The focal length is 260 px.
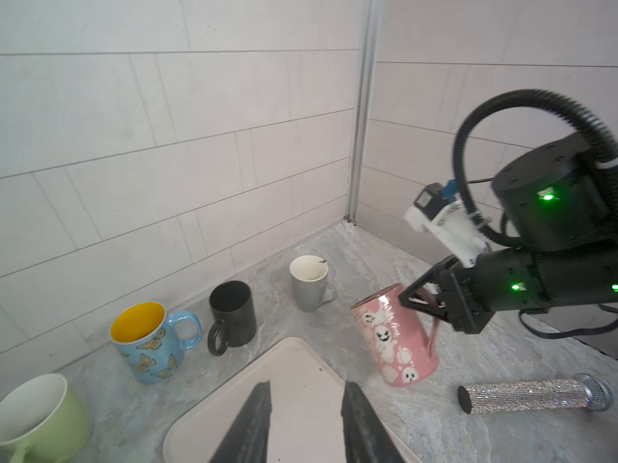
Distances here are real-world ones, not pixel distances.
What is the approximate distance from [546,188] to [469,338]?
1.469 feet

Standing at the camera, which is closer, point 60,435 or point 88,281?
point 60,435

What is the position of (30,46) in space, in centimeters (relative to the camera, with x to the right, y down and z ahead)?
(-36.1, -22.5, 34.3)

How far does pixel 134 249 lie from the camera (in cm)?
51.5

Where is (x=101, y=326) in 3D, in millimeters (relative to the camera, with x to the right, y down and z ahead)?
(-431, 185, 518)

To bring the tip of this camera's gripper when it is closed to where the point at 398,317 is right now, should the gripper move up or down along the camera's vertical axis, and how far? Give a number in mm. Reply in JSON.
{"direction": "down", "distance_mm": 57}

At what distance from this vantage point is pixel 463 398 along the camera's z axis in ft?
1.351

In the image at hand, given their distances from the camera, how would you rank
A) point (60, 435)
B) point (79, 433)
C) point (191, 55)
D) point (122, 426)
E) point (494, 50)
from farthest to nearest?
point (494, 50) → point (191, 55) → point (122, 426) → point (79, 433) → point (60, 435)

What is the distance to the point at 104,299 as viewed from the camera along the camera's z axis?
0.506 meters

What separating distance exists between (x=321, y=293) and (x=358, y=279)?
156mm

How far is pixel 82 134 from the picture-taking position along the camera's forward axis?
0.405 metres

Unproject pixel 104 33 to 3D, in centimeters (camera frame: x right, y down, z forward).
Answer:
(-29.7, -26.8, 38.6)

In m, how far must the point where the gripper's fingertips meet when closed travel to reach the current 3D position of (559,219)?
0.214

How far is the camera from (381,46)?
0.709 metres

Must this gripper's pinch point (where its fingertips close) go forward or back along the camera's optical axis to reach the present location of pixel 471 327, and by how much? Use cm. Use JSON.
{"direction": "forward", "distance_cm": 16.7}

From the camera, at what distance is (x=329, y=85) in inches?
27.43

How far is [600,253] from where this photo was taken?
193 millimetres

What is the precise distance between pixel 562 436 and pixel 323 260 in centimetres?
46.6

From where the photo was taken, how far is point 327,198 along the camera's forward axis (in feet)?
2.814

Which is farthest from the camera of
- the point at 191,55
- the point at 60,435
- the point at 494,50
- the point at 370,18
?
the point at 370,18

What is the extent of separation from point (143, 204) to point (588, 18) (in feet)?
2.729

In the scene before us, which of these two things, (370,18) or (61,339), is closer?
(61,339)

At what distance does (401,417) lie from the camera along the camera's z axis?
0.405m

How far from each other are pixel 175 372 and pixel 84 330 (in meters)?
0.210

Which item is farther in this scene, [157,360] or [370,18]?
[370,18]

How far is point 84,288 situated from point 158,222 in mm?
170

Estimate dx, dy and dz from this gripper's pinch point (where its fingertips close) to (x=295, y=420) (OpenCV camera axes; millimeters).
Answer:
(-19, 229, 308)
